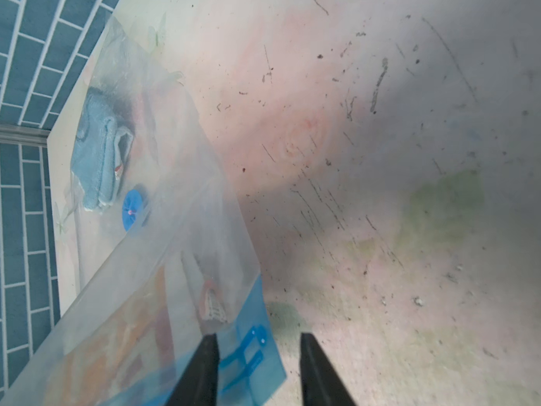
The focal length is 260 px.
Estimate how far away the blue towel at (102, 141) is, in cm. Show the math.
True size ≈ 15.8 cm
Edges: (85, 209), (112, 105)
Apparent size = sqrt((112 - 85)^2 + (209 - 105)^2) = 107 px
Depth = focal length * true size / apparent size = 260 * 15.8 / 107 = 38.4 cm
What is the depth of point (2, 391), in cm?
51.9
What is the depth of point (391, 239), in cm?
14.6
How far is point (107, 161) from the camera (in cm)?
35.3
